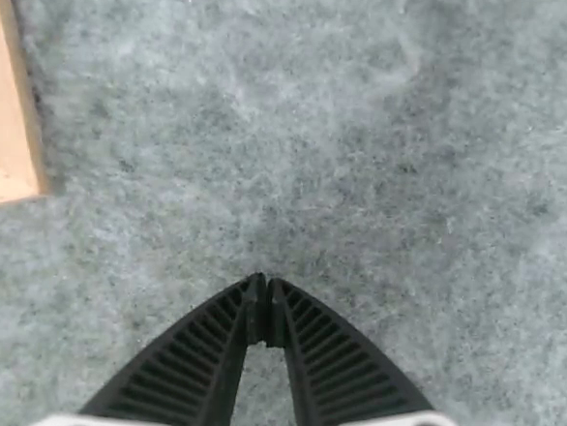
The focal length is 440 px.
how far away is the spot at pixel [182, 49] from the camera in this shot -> Looks like 135 mm.
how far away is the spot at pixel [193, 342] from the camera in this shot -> Looks like 100 mm.
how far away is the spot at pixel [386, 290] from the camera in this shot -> Looks like 139 mm.
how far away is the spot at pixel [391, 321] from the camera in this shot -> Looks like 139 mm.
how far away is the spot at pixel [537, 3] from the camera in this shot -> Looks like 144 mm.
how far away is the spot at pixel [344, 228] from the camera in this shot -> Looks like 138 mm.
